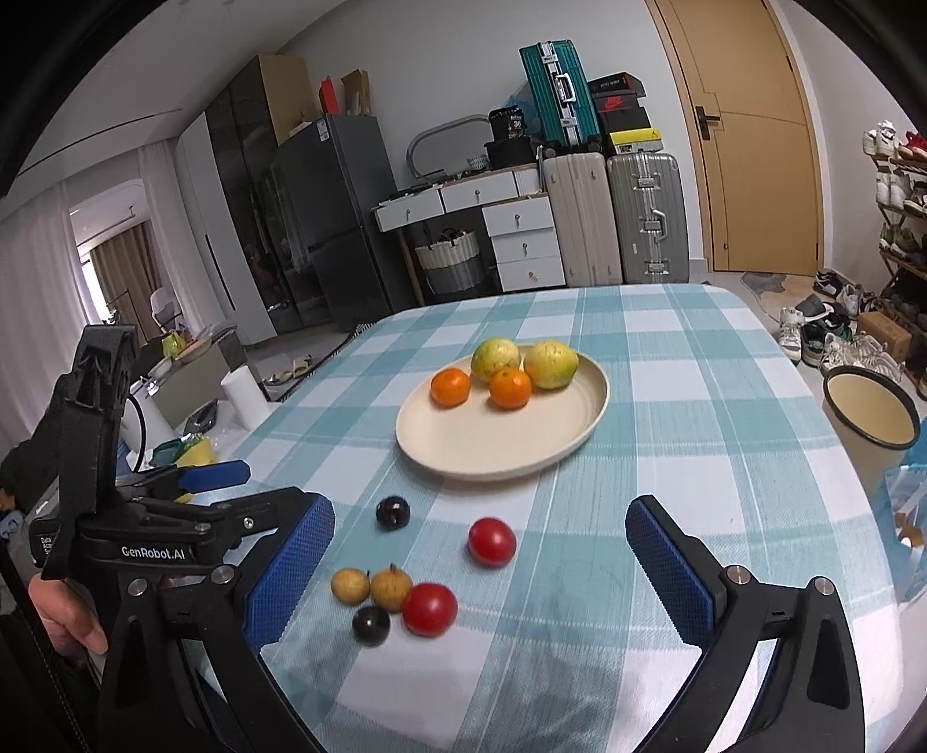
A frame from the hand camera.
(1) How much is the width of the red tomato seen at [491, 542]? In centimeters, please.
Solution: Approx. 3.1 cm
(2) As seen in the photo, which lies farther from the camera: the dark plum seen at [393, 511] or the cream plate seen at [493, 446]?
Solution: The cream plate
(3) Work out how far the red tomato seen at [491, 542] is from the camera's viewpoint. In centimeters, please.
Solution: Approx. 20.4 cm
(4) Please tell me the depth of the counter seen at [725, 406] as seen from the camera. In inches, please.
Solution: Approx. 10.7 in
